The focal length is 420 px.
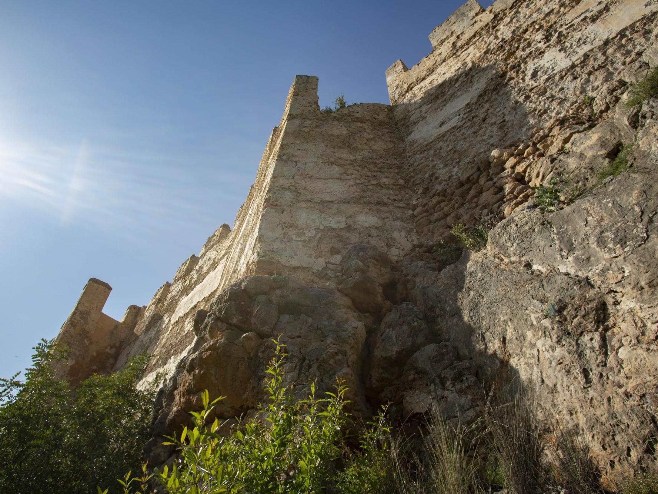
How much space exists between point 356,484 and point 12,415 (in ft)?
9.88

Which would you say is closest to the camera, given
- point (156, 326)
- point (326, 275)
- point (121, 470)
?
point (121, 470)

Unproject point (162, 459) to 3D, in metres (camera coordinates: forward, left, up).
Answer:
(3.48, 1.41, -1.79)

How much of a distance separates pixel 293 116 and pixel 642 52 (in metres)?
4.64

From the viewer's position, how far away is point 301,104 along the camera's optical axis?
284 inches

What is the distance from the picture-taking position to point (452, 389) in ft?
10.6

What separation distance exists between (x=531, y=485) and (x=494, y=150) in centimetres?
370

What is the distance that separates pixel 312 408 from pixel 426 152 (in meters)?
4.91

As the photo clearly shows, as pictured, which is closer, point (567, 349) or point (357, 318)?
point (567, 349)

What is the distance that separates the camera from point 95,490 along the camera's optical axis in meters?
3.29

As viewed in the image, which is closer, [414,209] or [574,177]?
[574,177]

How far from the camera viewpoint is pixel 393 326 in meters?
4.05

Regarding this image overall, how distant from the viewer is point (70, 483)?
10.6 feet

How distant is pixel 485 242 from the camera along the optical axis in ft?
14.2

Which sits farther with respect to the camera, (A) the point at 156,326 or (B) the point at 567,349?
(A) the point at 156,326

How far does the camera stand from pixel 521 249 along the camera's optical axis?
370 cm

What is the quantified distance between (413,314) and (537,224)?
1387 millimetres

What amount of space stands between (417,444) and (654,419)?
148 centimetres

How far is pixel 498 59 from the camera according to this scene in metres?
5.95

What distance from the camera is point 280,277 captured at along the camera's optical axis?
450 centimetres

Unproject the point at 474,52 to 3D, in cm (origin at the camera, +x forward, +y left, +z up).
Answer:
(649, -226, 301)

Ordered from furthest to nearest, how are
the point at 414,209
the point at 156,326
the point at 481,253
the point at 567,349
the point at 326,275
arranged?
the point at 156,326, the point at 414,209, the point at 326,275, the point at 481,253, the point at 567,349

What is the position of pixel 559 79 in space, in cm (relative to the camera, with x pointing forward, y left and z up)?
(489, -267, 194)
